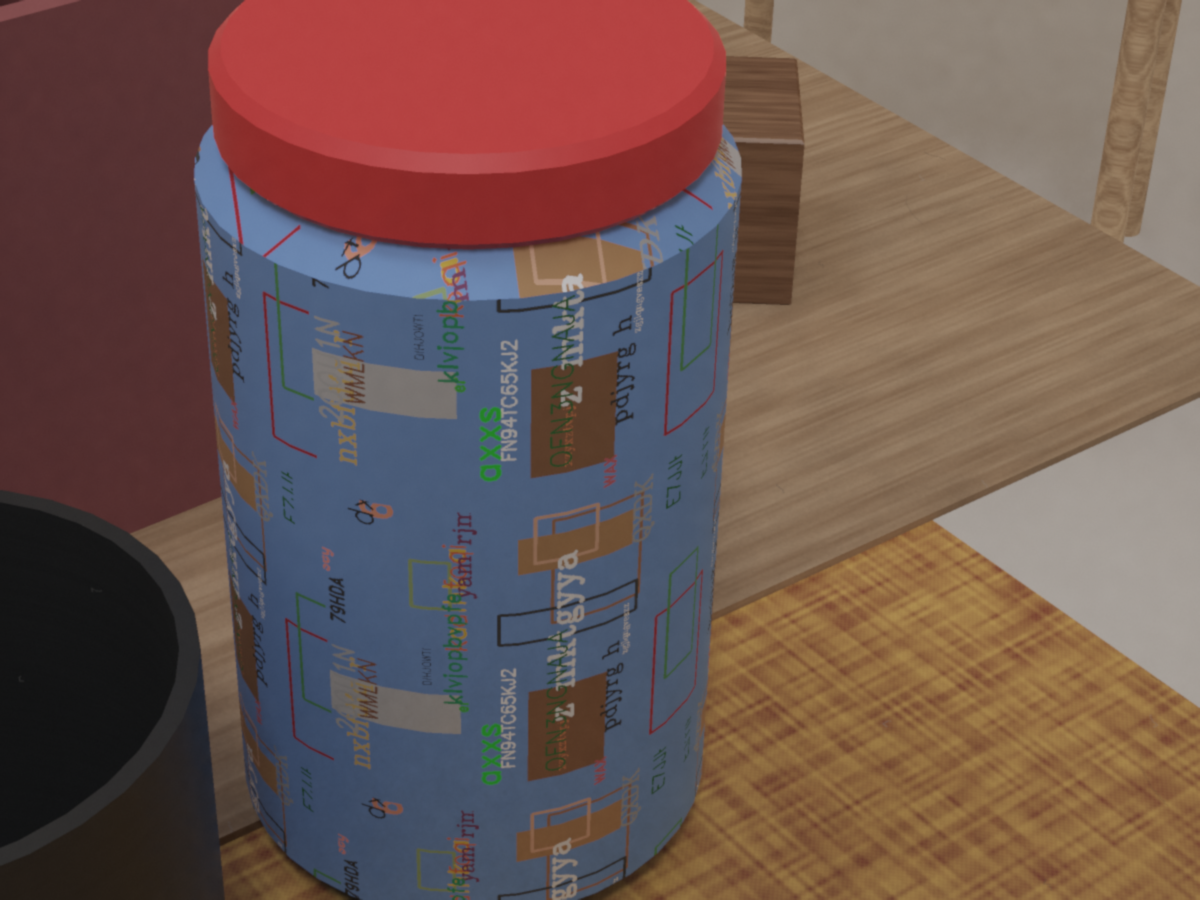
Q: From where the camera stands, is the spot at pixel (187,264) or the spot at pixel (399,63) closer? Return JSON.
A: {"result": "spot at pixel (399,63)"}
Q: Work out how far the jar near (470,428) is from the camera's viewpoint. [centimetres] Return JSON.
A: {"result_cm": 33}
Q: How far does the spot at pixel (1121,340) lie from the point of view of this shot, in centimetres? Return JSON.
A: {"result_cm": 56}
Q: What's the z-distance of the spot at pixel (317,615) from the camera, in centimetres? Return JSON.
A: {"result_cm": 36}
